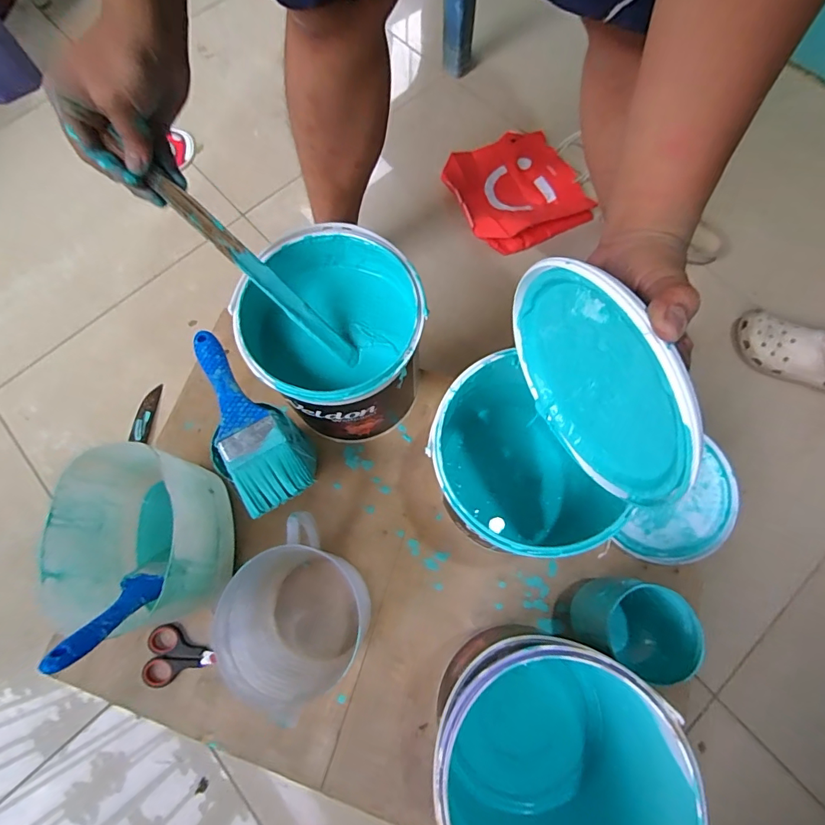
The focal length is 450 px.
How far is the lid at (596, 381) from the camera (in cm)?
30.8
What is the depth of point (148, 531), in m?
0.411
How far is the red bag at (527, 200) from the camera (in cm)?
94.8
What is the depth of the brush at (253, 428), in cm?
45.5
